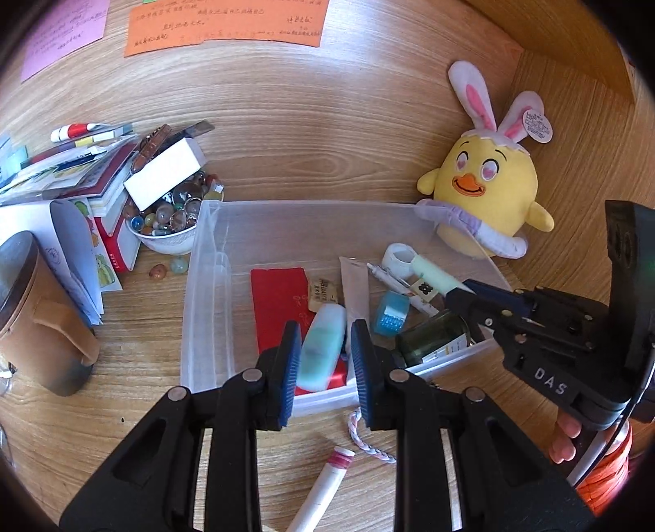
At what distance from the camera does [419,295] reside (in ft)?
0.77

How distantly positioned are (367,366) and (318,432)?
0.11m

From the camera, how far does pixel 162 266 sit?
0.720ft

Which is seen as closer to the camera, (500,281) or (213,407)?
(213,407)

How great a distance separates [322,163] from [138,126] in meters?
0.23

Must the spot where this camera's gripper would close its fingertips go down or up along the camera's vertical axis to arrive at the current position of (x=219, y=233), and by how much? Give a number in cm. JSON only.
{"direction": "up", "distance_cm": 6.2}

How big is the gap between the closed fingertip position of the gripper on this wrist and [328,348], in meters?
0.03

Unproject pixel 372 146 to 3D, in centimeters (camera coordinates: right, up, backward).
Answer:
(6.0, 15.8, -30.5)

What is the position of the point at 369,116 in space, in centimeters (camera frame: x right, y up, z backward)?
(5.3, 18.6, -27.1)

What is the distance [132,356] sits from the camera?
0.15 metres

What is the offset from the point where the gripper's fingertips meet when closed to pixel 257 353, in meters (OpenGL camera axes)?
(-0.056, -0.036, -0.057)

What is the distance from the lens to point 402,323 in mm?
190

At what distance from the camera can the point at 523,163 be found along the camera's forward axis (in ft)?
0.73

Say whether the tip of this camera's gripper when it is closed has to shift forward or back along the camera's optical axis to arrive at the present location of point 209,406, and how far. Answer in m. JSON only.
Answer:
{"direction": "back", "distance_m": 0.063}

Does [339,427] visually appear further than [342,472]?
Yes

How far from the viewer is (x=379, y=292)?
0.25 metres

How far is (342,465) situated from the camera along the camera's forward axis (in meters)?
0.13

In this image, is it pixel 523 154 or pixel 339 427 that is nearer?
pixel 339 427

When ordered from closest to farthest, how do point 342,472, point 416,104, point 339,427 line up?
1. point 342,472
2. point 339,427
3. point 416,104

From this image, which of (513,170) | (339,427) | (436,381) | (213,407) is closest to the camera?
(213,407)

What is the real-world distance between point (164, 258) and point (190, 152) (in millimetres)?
120

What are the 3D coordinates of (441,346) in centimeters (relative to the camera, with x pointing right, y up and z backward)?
(8.5, -6.1, -16.7)

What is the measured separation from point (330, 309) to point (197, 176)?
0.20m

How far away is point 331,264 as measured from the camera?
0.873 ft

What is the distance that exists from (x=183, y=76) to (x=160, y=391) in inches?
11.48

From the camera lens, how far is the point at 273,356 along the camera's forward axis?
0.298 feet

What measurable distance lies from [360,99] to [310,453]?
352 mm
